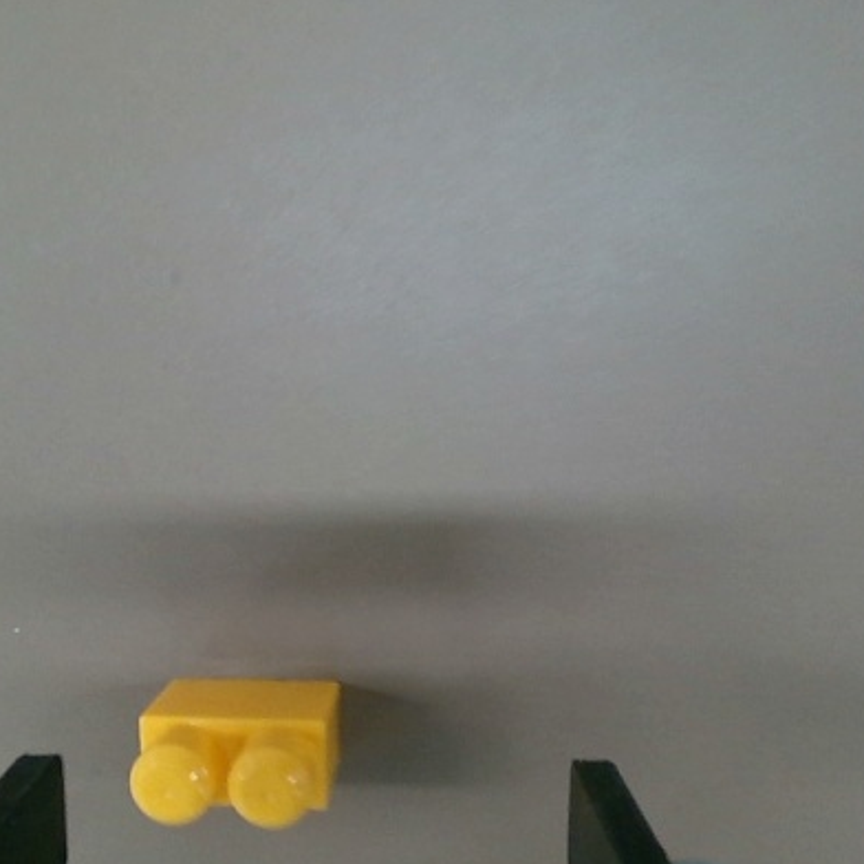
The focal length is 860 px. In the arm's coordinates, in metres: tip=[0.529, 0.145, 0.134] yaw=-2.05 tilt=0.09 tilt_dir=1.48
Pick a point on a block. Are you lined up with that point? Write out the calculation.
Block: at (241, 750)
Spot straight below the gripper: (379, 579)
Error right in the picture ≈ -0.043 m
Error up in the picture ≈ -0.047 m
Picture right, in the arm's axes = (cos(yaw), sin(yaw)) = (cos(-2.05), sin(-2.05)) = (-0.461, -0.887)
Picture up, in the arm's axes = (-sin(yaw), cos(yaw)) = (0.887, -0.461)
Move = error right × picture right + error up × picture up = -0.043 × (-0.461, -0.887) + (-0.047) × (0.887, -0.461) = (-0.022, 0.060) m
Goal = tip + move = (0.529, 0.145) + (-0.022, 0.060) = (0.507, 0.205) m
Length of the move = √((-0.022)² + 0.060²) = 0.064 m
Lined up (within 0.02 m)? 0.064 ≥ 0.02, so no
